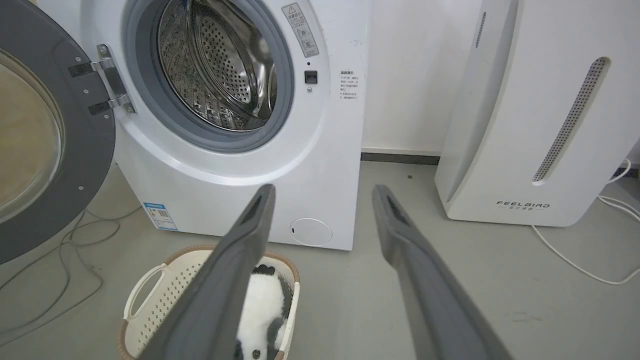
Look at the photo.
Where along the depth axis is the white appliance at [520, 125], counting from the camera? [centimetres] 54.8 centimetres.
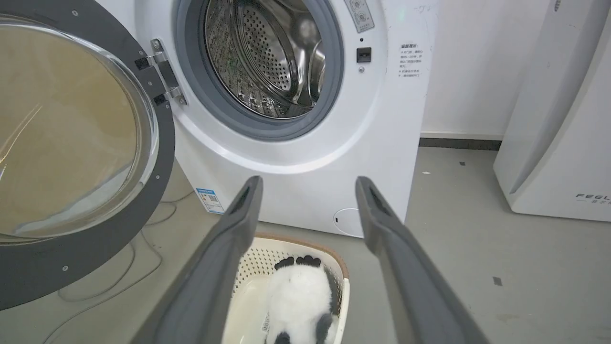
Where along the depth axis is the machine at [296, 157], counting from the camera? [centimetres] 54.2 centimetres.
